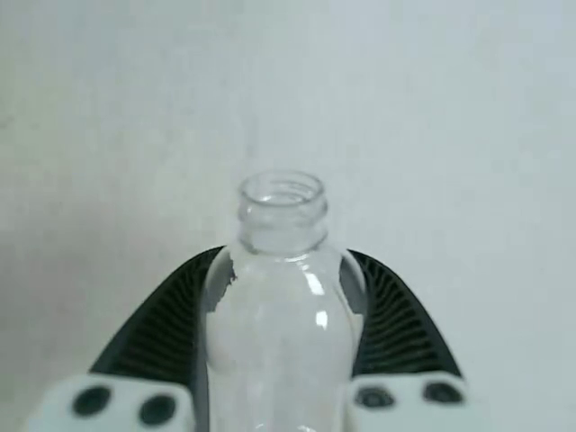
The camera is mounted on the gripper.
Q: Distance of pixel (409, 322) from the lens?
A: 3.8 in
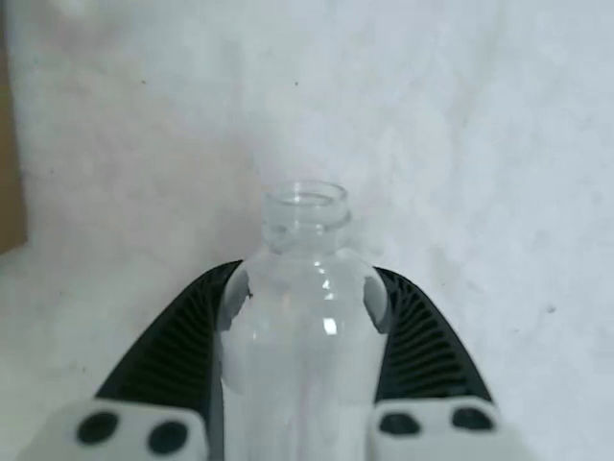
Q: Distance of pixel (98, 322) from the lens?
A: 5.6 in
